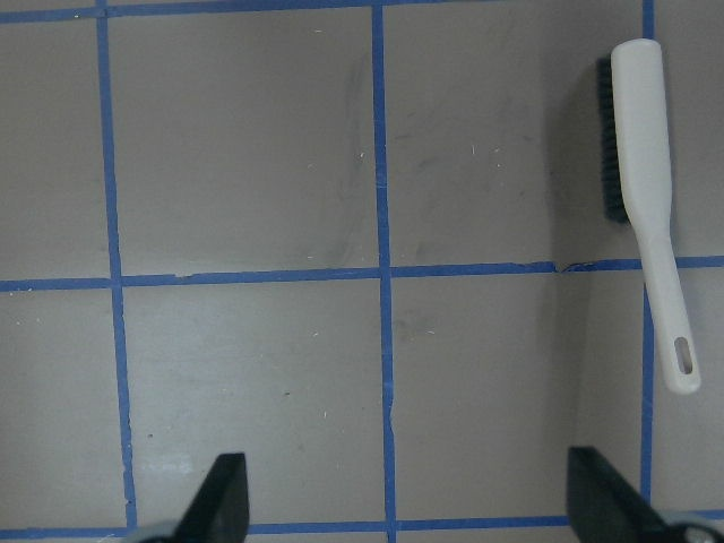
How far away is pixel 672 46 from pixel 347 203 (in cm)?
31.4

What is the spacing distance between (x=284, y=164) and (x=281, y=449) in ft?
0.859

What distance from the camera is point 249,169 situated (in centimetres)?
46.9

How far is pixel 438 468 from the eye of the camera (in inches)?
19.21

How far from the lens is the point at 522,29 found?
0.456 metres

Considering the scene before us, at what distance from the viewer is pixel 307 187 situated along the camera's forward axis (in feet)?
1.541

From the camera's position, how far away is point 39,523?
498mm

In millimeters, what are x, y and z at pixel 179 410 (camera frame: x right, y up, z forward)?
(-171, -127, 487)

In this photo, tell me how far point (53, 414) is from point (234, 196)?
0.875 feet

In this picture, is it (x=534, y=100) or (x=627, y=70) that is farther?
(x=534, y=100)

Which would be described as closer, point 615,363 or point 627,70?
point 627,70

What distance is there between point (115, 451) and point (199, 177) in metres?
0.268

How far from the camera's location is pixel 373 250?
473 mm

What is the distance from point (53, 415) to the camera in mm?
489

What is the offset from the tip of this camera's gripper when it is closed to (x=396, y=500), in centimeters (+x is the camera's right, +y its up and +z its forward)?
(1.9, -15.5, 33.0)

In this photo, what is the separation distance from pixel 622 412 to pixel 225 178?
16.52 inches

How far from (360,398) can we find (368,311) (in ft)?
0.267

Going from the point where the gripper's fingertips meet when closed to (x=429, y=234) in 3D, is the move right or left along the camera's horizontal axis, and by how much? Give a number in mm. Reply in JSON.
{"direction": "right", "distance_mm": 47}

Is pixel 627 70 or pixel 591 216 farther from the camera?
pixel 591 216

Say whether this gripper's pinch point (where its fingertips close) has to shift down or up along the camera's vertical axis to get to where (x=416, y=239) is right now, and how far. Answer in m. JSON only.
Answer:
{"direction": "up", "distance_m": 0.089}

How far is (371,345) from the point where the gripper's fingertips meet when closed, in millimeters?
320

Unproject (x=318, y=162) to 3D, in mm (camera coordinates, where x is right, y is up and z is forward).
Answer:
(-40, 99, 468)

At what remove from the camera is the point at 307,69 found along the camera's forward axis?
1.514 ft

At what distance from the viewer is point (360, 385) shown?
0.483 m

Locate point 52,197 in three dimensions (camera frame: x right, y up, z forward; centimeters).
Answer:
(-28.1, 6.9, 47.3)
